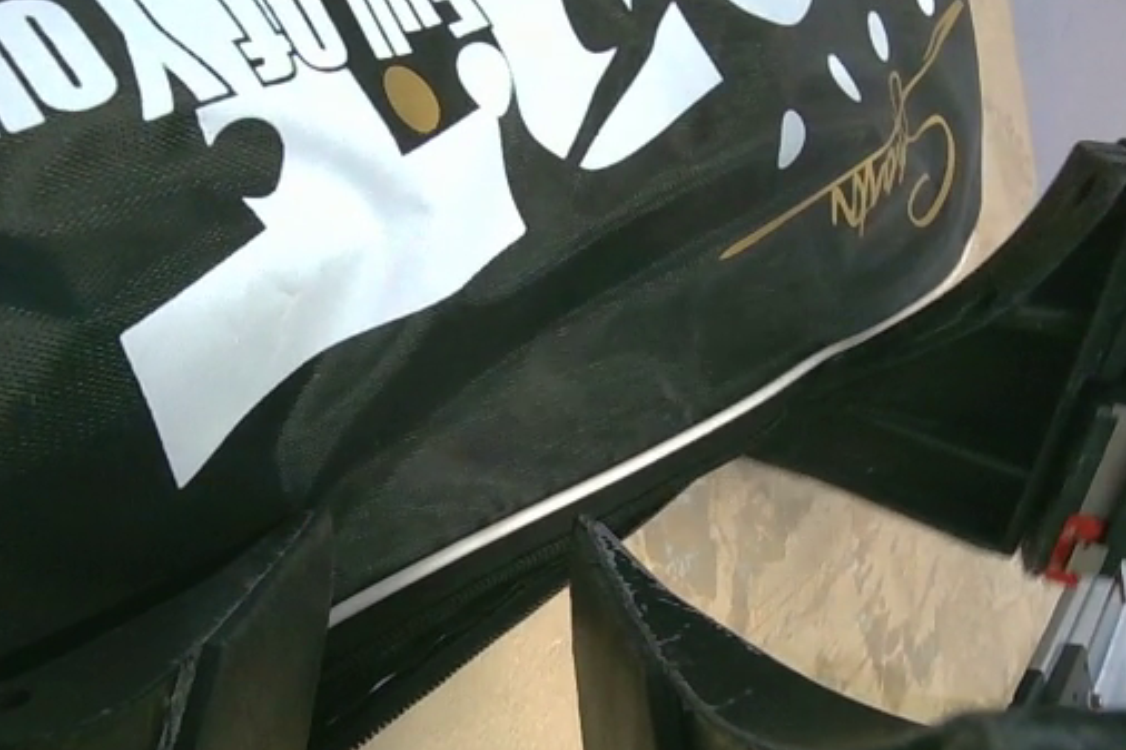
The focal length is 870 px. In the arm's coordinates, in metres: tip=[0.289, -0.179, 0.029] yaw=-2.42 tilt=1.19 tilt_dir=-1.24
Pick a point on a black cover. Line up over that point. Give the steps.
Black cover: pixel (185, 228)
Spot straight below the gripper: (405, 547)
Error right in the picture: about -0.056 m
Error up in the picture: about 0.038 m
Picture right, in the arm's axes = (cos(yaw), sin(yaw)) = (cos(-2.42), sin(-2.42)) = (-0.751, -0.661)
Picture up, in the arm's axes = (-sin(yaw), cos(yaw)) = (0.661, -0.751)
Move = error right * picture right + error up * picture up = -0.056 * (-0.751, -0.661) + 0.038 * (0.661, -0.751) = (0.067, 0.008) m
New position = tip + move = (0.289, -0.179) + (0.067, 0.008) = (0.356, -0.171) m
Length of the move = sqrt(0.067^2 + 0.008^2) = 0.067 m
Already lined up (within 0.02 m)? 0.067 >= 0.02, so no
